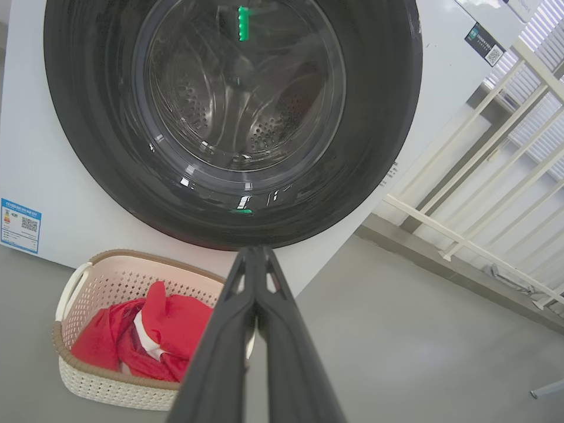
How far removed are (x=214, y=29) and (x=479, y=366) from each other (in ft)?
4.75

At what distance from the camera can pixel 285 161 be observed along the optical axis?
0.49 meters

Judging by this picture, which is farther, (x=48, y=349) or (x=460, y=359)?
(x=460, y=359)

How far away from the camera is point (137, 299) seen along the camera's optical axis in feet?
1.66

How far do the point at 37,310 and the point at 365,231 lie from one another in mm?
1388

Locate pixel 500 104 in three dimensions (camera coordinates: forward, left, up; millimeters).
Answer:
(1476, -1087, 533)

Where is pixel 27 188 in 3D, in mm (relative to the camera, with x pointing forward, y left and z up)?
(443, 421, 38)

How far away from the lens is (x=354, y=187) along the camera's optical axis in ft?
1.50

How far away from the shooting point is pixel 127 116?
1.312 feet

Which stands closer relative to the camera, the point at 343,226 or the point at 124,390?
the point at 124,390

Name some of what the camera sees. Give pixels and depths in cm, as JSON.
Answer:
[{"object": "white railing", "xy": [506, 177], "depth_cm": 167.4}]

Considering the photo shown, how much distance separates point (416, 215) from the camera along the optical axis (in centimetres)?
163.6

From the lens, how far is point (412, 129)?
461 mm

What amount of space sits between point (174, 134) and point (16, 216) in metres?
0.32

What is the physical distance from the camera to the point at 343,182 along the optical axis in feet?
1.50

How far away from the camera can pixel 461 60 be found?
414 millimetres

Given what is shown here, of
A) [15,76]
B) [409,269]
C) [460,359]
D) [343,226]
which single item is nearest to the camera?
[15,76]

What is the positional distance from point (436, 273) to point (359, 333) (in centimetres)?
109.3
